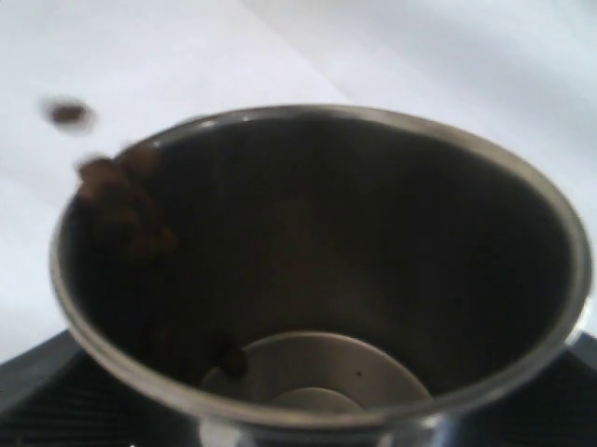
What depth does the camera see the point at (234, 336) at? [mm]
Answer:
135 mm
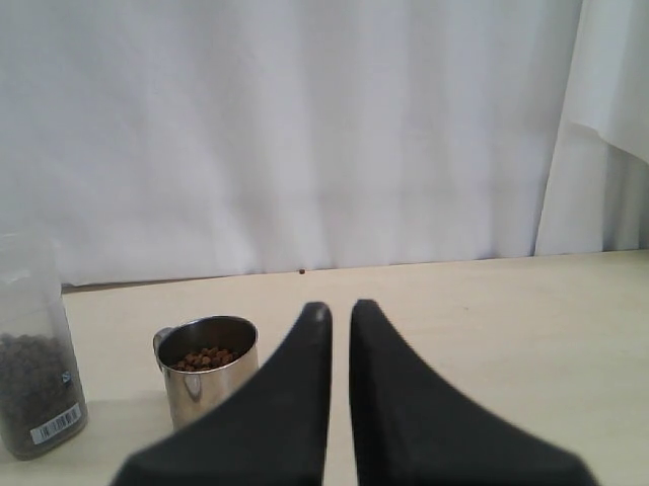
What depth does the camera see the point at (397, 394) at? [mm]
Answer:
75 mm
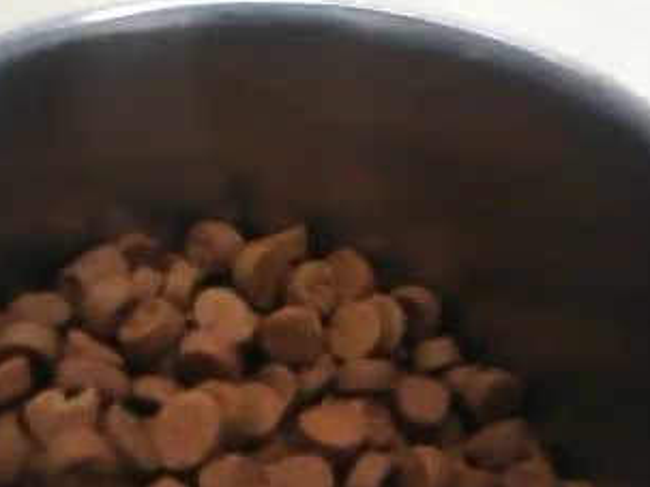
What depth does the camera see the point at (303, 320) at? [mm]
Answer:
118 mm
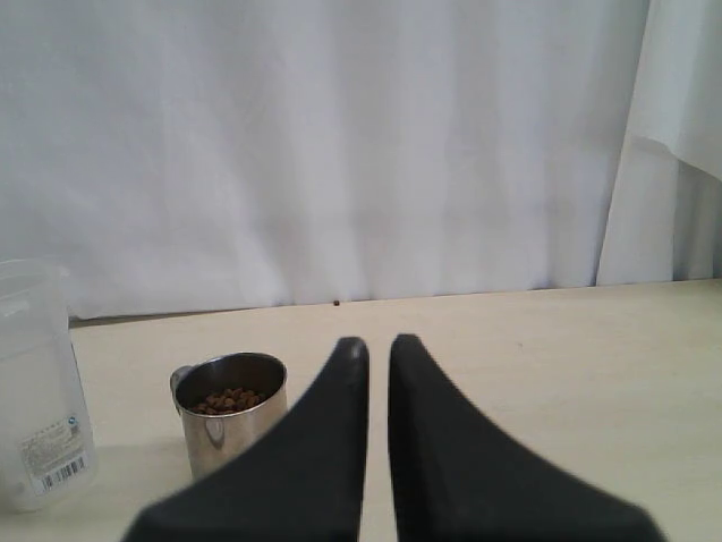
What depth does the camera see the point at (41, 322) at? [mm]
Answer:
391 mm
